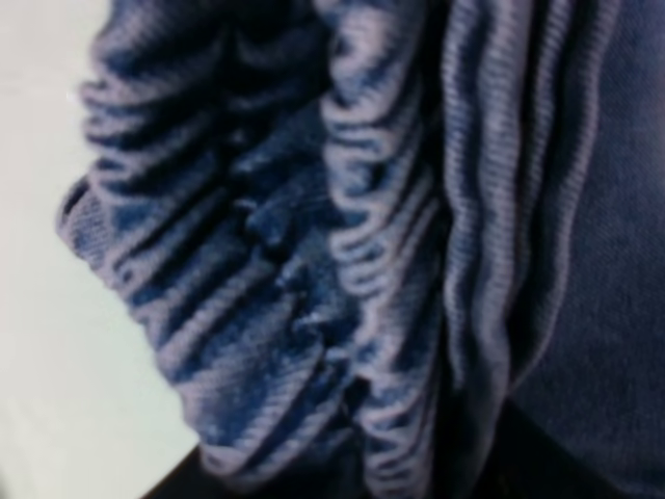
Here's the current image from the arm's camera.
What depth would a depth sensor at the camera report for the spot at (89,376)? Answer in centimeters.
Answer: Looks like 22.2cm.
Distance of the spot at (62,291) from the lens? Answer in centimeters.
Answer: 21.5cm.
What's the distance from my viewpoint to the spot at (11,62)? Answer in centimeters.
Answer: It's roughly 19.6cm from the lens.
